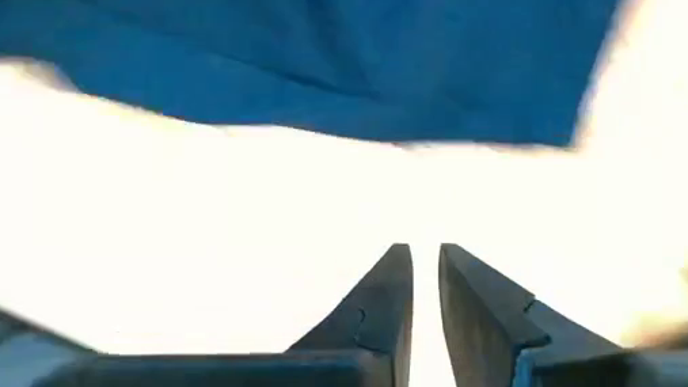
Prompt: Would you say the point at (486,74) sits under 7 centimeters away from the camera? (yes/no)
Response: No.

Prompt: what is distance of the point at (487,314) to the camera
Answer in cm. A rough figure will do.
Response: About 7 centimeters.

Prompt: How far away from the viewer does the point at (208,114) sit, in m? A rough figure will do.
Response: About 0.18 meters.

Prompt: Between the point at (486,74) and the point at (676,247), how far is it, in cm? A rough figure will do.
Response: About 10 centimeters.

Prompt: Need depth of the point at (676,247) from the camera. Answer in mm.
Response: About 158 millimeters.

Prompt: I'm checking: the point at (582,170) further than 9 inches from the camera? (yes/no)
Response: No.

